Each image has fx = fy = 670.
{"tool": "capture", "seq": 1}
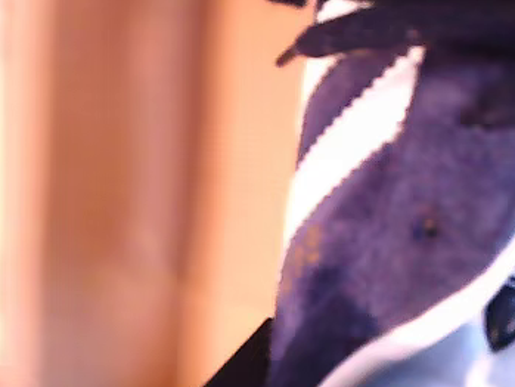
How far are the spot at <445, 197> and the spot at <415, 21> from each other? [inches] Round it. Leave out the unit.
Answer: 1
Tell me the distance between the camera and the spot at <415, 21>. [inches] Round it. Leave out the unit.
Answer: 4
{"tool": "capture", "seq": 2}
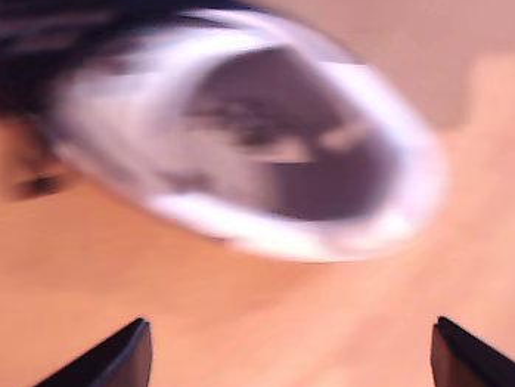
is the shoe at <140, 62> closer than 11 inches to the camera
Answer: yes
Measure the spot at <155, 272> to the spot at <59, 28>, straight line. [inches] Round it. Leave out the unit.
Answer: 5
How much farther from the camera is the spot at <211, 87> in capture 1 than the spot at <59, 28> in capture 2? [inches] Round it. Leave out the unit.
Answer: 6
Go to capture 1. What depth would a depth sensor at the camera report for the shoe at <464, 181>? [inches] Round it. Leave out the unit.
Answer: 3
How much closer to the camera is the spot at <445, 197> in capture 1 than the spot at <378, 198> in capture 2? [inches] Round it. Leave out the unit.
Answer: 6
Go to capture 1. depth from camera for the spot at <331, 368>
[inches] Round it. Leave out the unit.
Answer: 3
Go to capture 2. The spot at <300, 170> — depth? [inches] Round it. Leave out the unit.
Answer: 11
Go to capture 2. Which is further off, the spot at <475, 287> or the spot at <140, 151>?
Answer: spot at <475, 287>
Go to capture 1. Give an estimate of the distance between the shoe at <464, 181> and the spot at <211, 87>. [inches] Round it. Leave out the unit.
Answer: 13
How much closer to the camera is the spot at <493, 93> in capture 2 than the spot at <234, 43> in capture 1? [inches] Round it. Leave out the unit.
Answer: 4
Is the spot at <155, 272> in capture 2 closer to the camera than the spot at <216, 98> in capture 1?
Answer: yes
